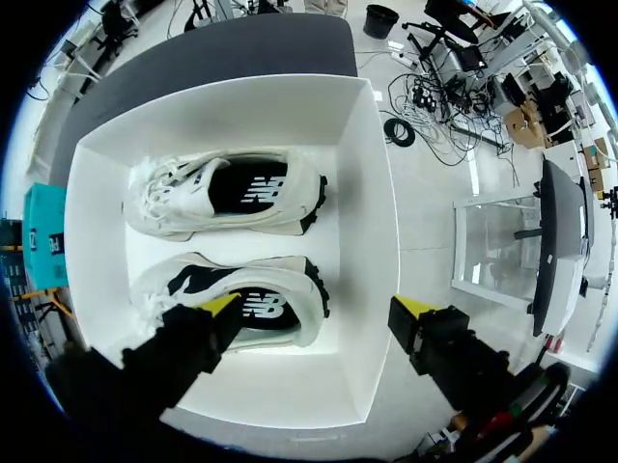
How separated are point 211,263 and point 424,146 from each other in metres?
1.313

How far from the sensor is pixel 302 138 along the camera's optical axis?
9.46 inches

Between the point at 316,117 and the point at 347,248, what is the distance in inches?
5.80

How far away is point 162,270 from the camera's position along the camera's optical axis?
0.212 metres

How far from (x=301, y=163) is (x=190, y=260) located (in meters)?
0.206

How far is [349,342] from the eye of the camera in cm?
21.1

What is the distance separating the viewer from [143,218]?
18.1 centimetres

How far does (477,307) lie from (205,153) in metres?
1.801

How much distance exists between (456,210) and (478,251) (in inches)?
13.84

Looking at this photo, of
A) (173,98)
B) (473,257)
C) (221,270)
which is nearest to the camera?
(173,98)

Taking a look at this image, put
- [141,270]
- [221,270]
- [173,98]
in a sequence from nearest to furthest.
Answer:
[173,98] < [221,270] < [141,270]

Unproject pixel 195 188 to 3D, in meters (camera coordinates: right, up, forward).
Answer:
(-0.103, 0.034, 0.154)

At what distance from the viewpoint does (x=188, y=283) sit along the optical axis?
188 millimetres

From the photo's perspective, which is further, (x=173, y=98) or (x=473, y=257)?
(x=473, y=257)

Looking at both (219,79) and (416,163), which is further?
(416,163)

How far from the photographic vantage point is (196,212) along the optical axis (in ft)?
0.534

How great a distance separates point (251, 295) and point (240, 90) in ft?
0.685

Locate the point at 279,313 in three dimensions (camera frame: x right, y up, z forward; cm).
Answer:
(-3.7, -9.5, 21.1)

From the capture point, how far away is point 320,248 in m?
0.259

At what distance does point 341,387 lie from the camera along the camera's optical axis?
0.182m

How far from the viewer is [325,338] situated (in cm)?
25.8

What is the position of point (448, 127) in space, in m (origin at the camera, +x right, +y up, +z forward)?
(0.960, 0.706, 1.081)
